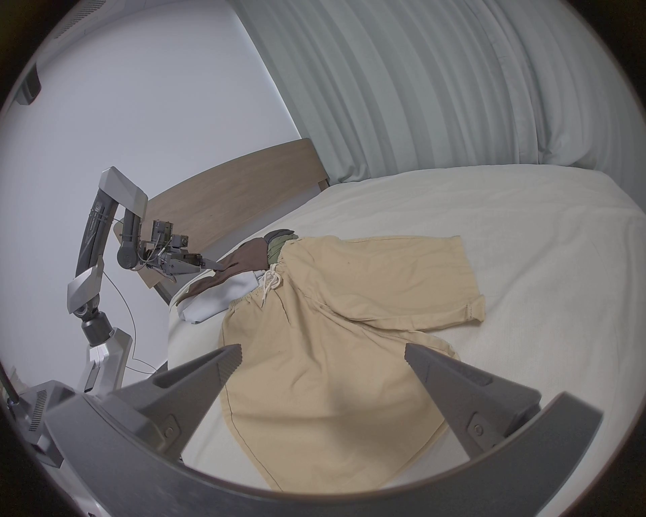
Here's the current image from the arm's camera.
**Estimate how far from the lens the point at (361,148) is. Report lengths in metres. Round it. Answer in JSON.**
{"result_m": 1.14}

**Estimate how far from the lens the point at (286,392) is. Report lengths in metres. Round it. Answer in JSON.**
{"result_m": 0.19}

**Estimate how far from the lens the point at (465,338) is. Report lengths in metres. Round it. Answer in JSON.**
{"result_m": 0.16}

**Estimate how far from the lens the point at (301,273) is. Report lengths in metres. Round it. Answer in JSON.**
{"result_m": 0.36}

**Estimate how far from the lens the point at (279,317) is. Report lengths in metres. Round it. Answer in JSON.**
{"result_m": 0.32}

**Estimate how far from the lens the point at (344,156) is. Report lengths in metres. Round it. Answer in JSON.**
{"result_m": 1.22}

